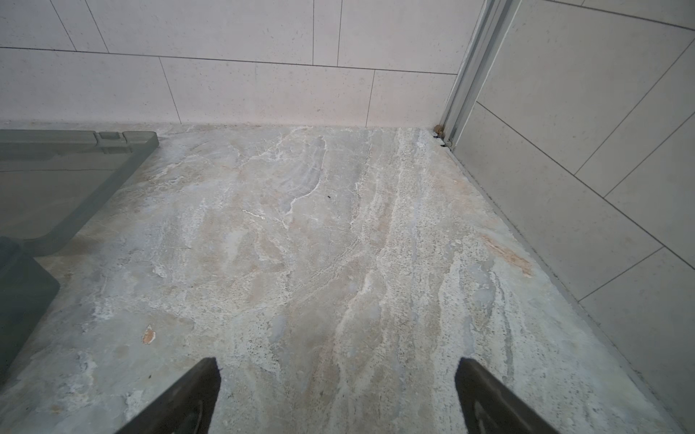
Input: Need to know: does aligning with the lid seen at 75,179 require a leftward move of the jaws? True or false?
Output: true
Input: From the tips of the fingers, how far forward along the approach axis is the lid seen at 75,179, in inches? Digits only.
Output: 7.9
